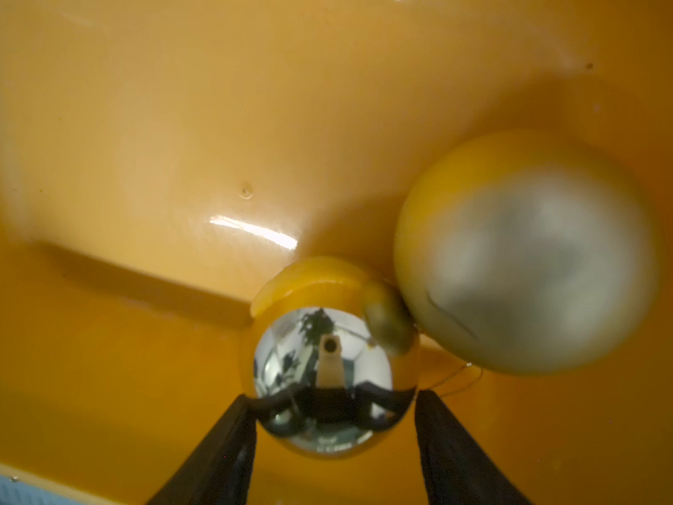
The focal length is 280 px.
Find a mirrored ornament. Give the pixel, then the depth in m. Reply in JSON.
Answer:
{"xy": [328, 371], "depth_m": 0.074}

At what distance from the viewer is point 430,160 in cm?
9.7

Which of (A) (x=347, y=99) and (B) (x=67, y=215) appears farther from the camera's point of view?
(B) (x=67, y=215)

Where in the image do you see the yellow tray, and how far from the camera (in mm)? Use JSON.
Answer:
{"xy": [152, 131], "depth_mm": 108}

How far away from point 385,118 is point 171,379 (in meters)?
0.125

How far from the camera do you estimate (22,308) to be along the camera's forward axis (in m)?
0.122

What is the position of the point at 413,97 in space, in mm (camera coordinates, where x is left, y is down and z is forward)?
(-25, -47, 91)

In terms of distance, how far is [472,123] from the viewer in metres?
0.091

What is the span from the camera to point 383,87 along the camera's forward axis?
0.091 metres

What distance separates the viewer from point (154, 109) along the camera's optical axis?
10.5cm

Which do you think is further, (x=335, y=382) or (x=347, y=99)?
(x=347, y=99)

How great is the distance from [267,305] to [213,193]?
0.056m

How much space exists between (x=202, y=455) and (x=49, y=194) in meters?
0.130

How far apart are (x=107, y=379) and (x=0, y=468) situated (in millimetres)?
32

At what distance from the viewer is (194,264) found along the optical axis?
0.126m

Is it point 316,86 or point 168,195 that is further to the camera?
point 168,195

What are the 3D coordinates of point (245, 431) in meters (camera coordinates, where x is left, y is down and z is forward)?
(0.027, 0.048, 0.083)

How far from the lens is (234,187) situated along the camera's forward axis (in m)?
0.111

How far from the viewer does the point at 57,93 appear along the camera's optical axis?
0.108m
